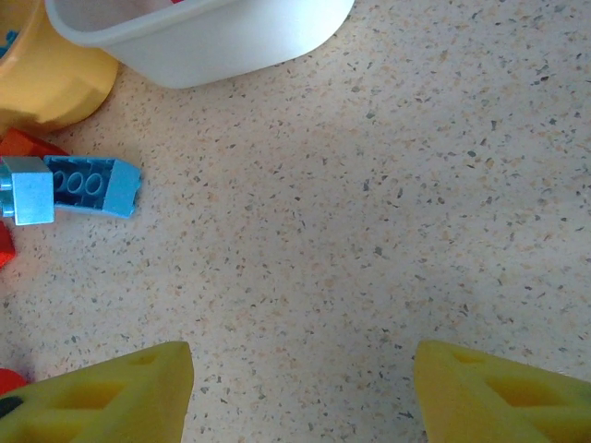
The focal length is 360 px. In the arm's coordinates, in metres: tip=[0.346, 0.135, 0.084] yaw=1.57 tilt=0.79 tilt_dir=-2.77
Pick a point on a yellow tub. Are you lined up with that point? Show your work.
Yellow tub: at (56, 82)
Where the gripper would land if lowered straight down: (359, 344)
Offset right in the image ≈ -0.164 m
Offset up in the image ≈ 0.148 m
Image right, in the arm's axes = (cos(yaw), sin(yaw)) = (cos(1.57), sin(1.57)) = (0.001, 1.000)
Image up, in the arm's axes = (-sin(yaw), cos(yaw)) = (-1.000, 0.001)
Move = offset right * image right + offset up * image up = -0.164 * (0.001, 1.000) + 0.148 * (-1.000, 0.001) = (-0.148, -0.164) m
Target = tip + move = (0.346, 0.135) + (-0.148, -0.164) = (0.198, -0.029) m
Distance to move = sqrt((-0.148)^2 + (-0.164)^2) = 0.221 m
Lined up (within 0.02 m)? 0.221 >= 0.02, so no
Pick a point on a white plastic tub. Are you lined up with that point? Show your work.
White plastic tub: at (187, 43)
Where the gripper would land if lowered straight down: (359, 344)
Offset right in the image ≈ -0.064 m
Offset up in the image ≈ 0.137 m
Image right, in the arm's axes = (cos(yaw), sin(yaw)) = (cos(1.57), sin(1.57)) = (0.001, 1.000)
Image up, in the arm's axes = (-sin(yaw), cos(yaw)) = (-1.000, 0.001)
Move = offset right * image right + offset up * image up = -0.064 * (0.001, 1.000) + 0.137 * (-1.000, 0.001) = (-0.137, -0.064) m
Target = tip + move = (0.346, 0.135) + (-0.137, -0.064) = (0.209, 0.071) m
Distance to move = sqrt((-0.137)^2 + (-0.064)^2) = 0.151 m
Lined up (within 0.02 m)? 0.151 >= 0.02, so no
